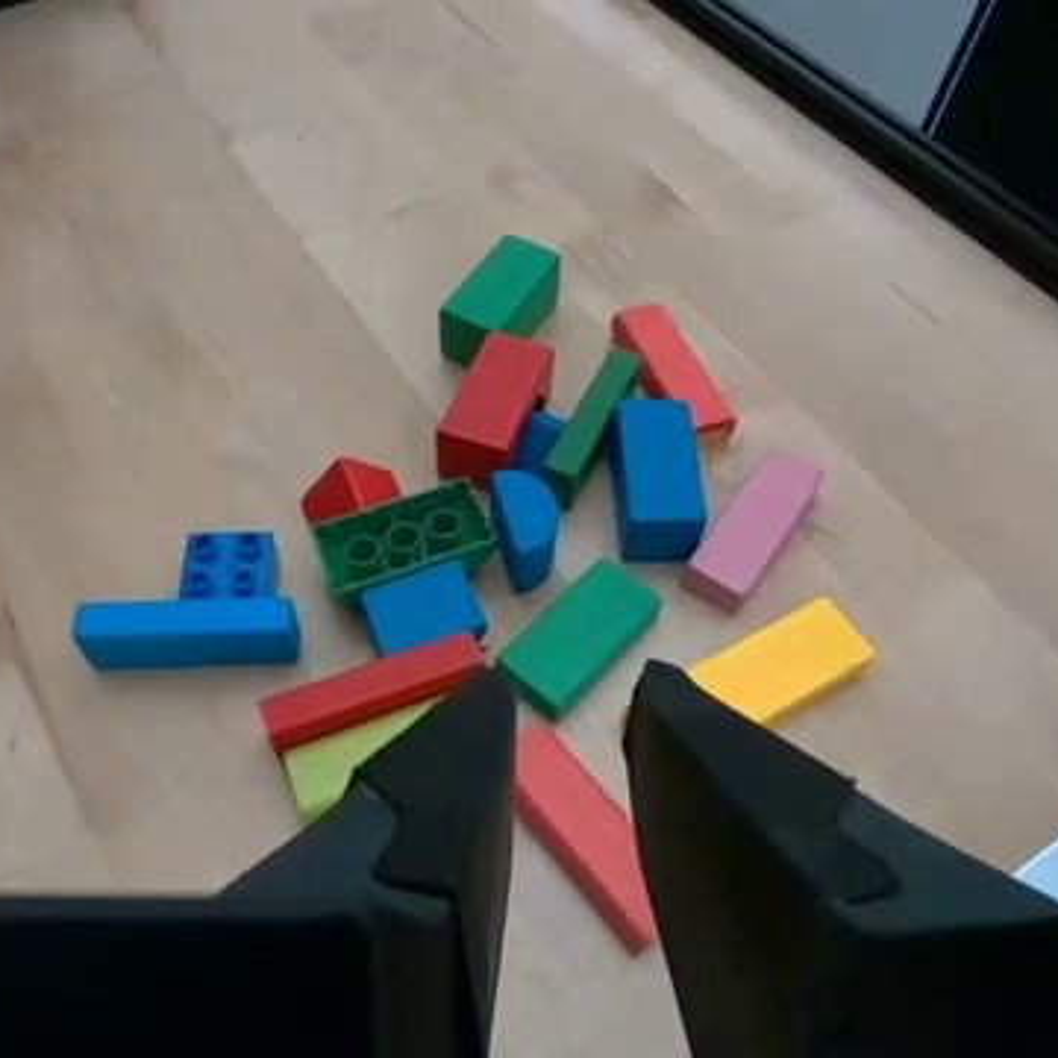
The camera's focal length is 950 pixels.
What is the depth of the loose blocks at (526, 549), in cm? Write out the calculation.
Physical size ≈ 4.4 cm
Edge pixels: (526, 474), (526, 592)
Apparent size = 592 − 474 = 118 px
Distance from the camera = focal length × physical size ÷ apparent size = 950 × 4.4 ÷ 118 = 35.4 cm
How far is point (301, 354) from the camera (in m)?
0.440
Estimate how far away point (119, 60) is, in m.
0.579
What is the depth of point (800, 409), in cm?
42.6
